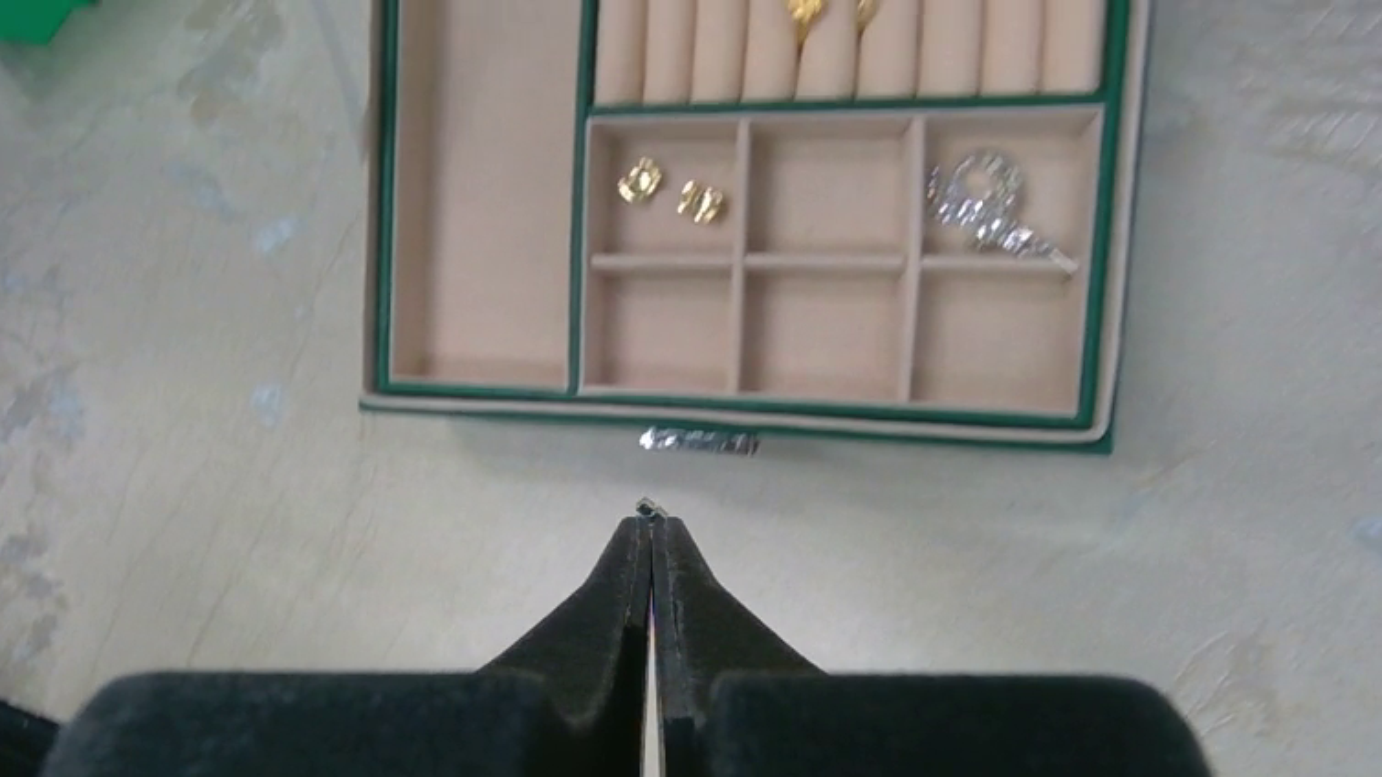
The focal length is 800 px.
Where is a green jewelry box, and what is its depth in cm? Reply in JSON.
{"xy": [814, 316], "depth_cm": 24.3}
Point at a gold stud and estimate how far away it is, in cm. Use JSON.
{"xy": [636, 184], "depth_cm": 24.9}
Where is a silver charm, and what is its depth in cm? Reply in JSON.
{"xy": [972, 211], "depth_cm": 22.9}
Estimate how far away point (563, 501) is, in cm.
31.0
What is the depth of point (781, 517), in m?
0.293
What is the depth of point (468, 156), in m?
0.264
